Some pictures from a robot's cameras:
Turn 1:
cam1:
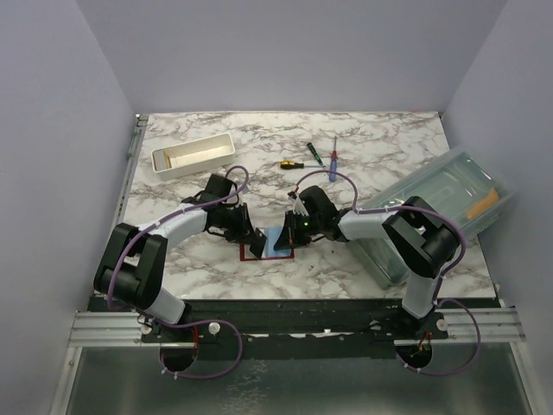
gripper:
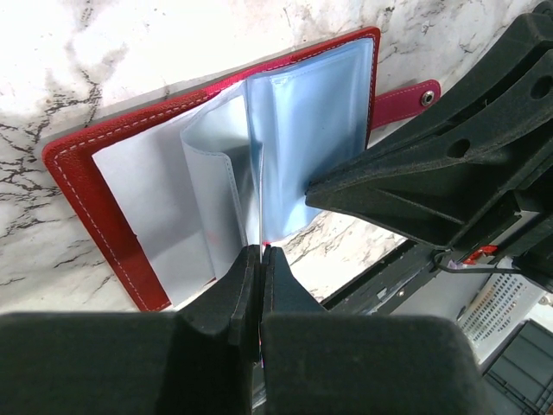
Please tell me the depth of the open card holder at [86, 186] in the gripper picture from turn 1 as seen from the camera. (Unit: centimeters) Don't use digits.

Twelve centimetres.

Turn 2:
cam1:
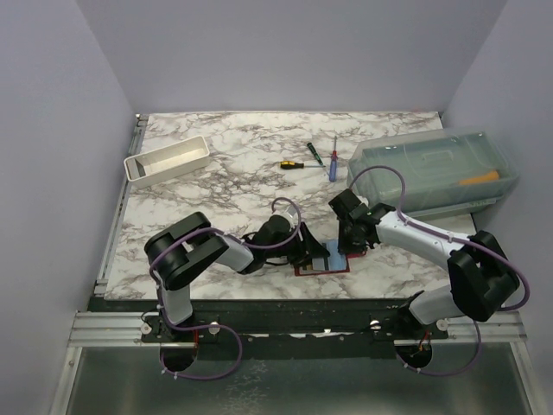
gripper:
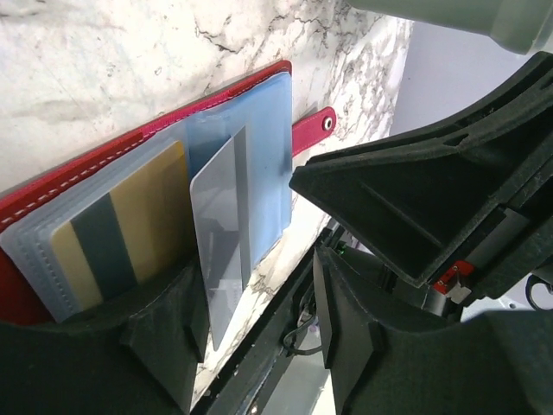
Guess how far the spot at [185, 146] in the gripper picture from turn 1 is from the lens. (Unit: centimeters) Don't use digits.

Thirteen centimetres.

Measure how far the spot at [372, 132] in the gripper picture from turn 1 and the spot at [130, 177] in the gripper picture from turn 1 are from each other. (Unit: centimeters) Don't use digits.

Fifteen centimetres.

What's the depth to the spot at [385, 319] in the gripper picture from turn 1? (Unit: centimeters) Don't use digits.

Three centimetres.

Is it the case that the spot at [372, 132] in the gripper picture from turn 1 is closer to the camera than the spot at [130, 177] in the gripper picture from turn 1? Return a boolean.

False

